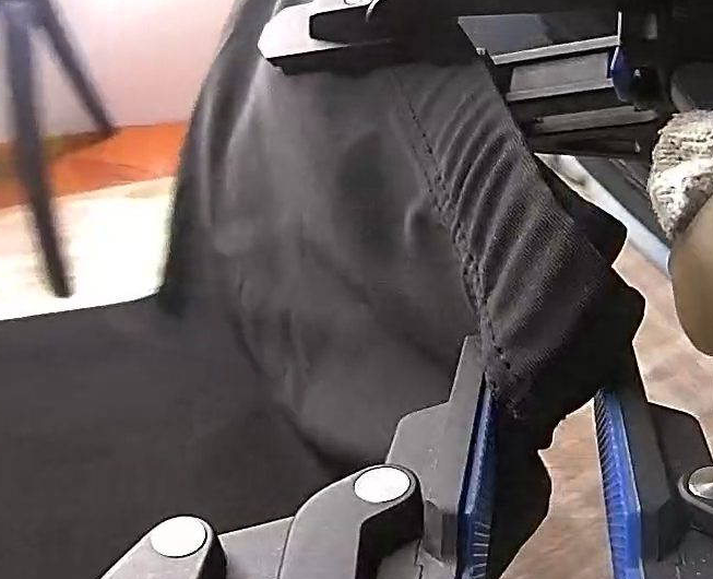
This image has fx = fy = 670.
Depth-wise, of the spot at pixel (x=394, y=566) and the spot at pixel (x=78, y=298), the nearer is the spot at pixel (x=394, y=566).
The spot at pixel (x=463, y=543) is at a depth of 7.3 centimeters.
The spot at pixel (x=20, y=388) sits 28.0 centimeters from the camera.
The segment joining the spot at pixel (x=36, y=470) and the spot at pixel (x=413, y=528) has a length of 23.3 centimeters.
Checking the spot at pixel (x=413, y=528) against the spot at pixel (x=36, y=470), the farther from the camera turns out to be the spot at pixel (x=36, y=470).
Between the spot at pixel (x=150, y=54) and the spot at pixel (x=78, y=298), the distance is 18.8 centimeters.
